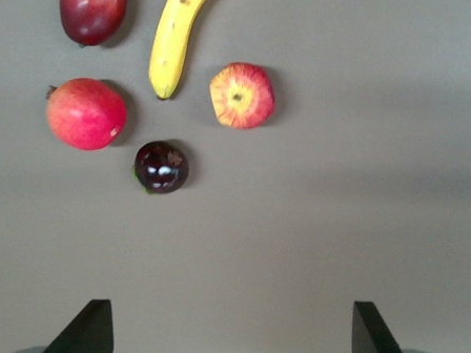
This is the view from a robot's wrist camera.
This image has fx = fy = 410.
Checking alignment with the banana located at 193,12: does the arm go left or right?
left
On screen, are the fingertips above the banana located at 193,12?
no
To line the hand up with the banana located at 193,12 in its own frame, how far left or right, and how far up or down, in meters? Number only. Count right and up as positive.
(-0.056, 0.200)
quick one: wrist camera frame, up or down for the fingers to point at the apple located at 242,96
up
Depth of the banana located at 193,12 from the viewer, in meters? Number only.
0.419
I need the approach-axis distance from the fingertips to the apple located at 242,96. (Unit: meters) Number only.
0.250
